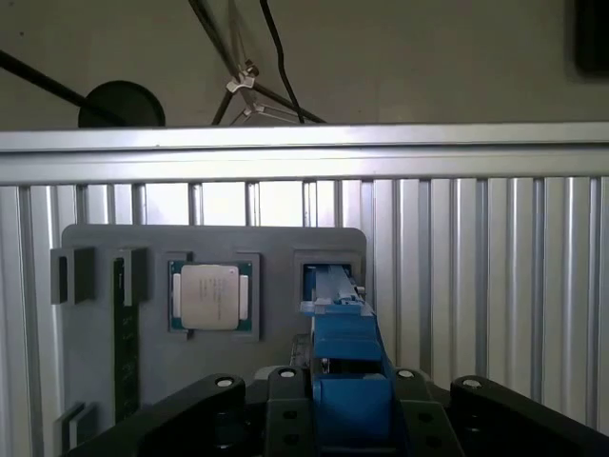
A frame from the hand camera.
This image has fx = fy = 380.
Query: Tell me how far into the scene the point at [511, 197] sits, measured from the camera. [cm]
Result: 27.2cm
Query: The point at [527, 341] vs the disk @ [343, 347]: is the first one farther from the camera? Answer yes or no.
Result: Yes
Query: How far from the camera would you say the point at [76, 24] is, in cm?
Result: 104.9cm
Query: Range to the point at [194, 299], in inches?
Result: 9.6in
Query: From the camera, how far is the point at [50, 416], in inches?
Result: 10.2in
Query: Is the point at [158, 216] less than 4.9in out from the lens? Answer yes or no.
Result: No
